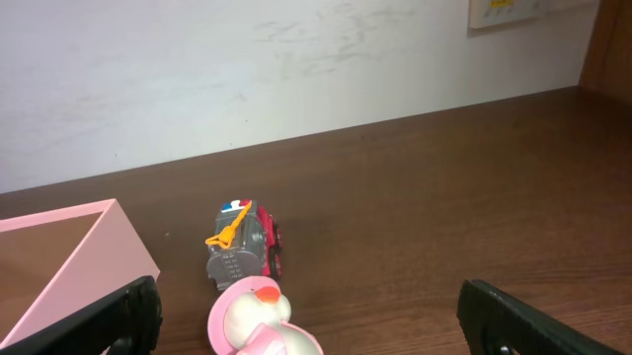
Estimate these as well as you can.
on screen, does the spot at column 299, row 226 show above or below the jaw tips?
Above
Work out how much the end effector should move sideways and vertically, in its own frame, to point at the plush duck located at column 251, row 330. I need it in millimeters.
46 mm to the left, then 128 mm down
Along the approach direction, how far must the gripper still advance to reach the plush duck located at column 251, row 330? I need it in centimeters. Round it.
About 9 cm
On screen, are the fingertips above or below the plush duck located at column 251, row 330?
Above
